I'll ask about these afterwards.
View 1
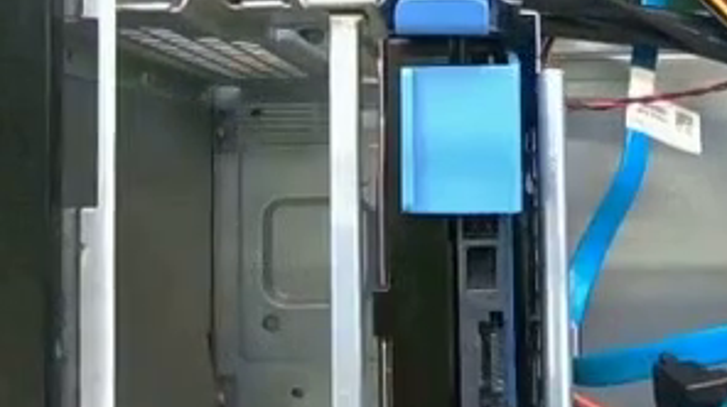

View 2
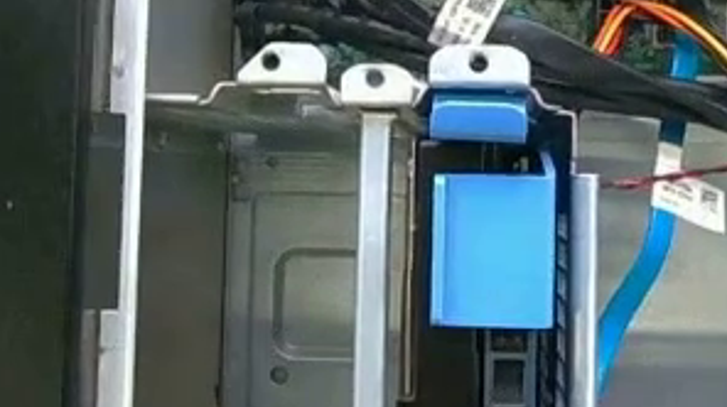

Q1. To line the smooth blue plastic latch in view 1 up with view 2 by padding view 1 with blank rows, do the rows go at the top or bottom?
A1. top

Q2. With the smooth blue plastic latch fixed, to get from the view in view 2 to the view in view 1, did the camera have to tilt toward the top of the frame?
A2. no

